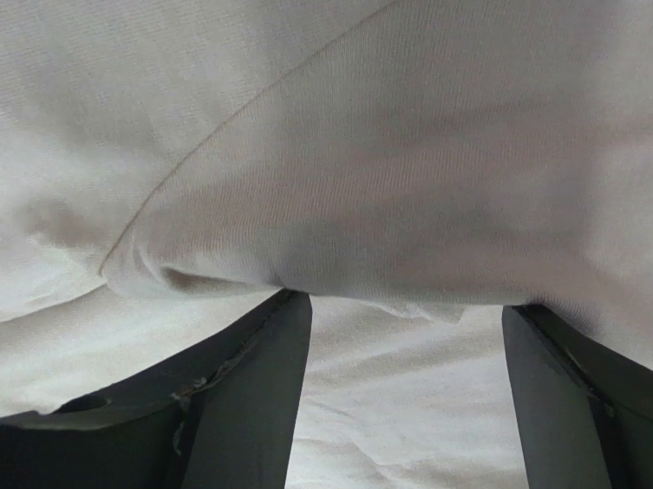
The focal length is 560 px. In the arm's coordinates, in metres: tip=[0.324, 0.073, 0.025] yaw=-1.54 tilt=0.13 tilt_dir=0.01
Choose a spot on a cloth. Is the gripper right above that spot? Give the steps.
Cloth: at (620, 123)
Going straight down, the gripper lands at: (404, 298)
Gap right in the picture ~ 0.048 m
Gap up in the picture ~ 0.050 m
Picture right, in the arm's axes = (cos(yaw), sin(yaw)) = (cos(-1.54), sin(-1.54)) = (0.031, -1.000)
Picture up, in the arm's axes = (-sin(yaw), cos(yaw)) = (1.000, 0.031)
Move = gap right * picture right + gap up * picture up = 0.048 * (0.031, -1.000) + 0.050 * (1.000, 0.031) = (0.051, -0.046) m
Goal = tip + move = (0.324, 0.073) + (0.051, -0.046) = (0.375, 0.027) m
Length of the move = sqrt(0.051**2 + (-0.046)**2) = 0.069 m
Lined up (within 0.02 m)? 0.069 >= 0.02, so no
